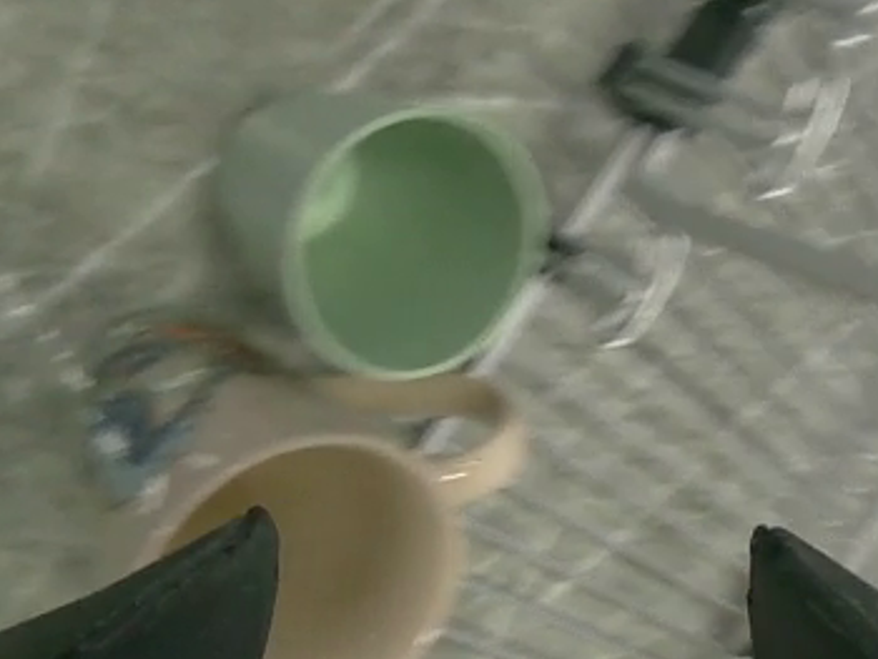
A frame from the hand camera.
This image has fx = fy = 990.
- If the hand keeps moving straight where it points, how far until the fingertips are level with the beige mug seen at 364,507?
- 8.2cm along the approach axis.
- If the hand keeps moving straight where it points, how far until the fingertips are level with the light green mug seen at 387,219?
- 17.9cm along the approach axis.
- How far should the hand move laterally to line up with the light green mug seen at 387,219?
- Looks like 5.0cm left.
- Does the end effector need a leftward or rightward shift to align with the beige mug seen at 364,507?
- Should be left.
